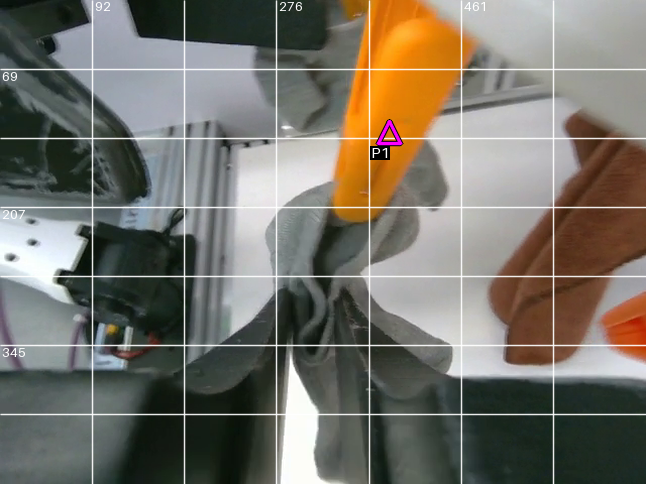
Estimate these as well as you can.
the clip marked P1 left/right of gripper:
Right.
